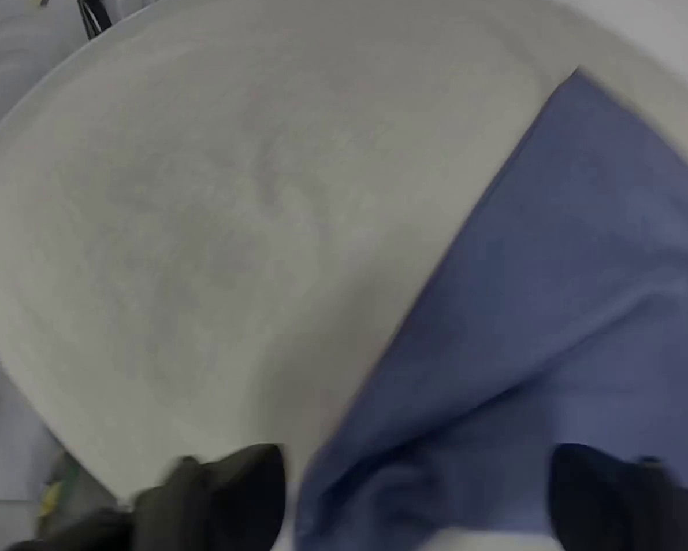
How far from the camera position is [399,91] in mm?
258

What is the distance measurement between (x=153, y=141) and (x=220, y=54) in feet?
0.484

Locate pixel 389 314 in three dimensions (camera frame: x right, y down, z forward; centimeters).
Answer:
(2.3, 2.0, 16.6)

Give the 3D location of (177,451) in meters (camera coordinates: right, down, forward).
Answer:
(-0.085, 0.081, 0.134)

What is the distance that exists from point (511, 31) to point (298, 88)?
15.03 inches

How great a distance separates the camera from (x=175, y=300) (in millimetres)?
170

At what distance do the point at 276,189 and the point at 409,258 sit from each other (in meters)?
0.094

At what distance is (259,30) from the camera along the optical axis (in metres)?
0.328

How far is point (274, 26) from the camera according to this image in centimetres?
33.5

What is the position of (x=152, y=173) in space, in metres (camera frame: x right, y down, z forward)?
(-0.144, -0.075, 0.215)

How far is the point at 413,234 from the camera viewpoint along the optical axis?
0.619 ft

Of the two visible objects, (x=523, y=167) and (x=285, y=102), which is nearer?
(x=523, y=167)

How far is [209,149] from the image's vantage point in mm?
224

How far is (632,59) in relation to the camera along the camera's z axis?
1.636 ft

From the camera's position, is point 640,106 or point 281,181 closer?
point 281,181

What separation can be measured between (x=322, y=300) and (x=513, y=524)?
148 mm

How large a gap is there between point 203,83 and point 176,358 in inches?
10.12

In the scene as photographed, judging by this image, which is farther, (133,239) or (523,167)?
(523,167)

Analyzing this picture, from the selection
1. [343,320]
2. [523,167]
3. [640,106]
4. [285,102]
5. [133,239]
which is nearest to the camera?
[343,320]

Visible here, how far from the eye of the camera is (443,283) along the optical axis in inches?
6.81

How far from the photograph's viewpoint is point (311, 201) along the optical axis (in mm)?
199

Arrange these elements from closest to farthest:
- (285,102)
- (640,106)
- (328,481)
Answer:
(328,481) → (285,102) → (640,106)

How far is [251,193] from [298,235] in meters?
0.046
